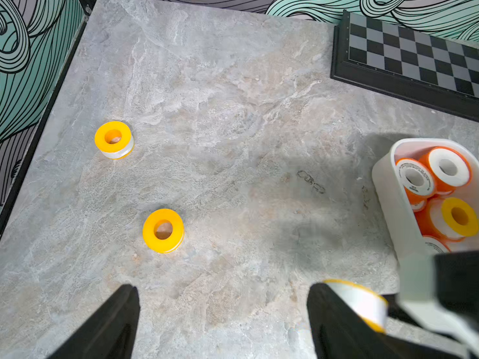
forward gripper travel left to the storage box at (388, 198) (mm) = 244
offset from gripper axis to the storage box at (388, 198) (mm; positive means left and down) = (-279, 122)
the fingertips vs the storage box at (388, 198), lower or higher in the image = lower
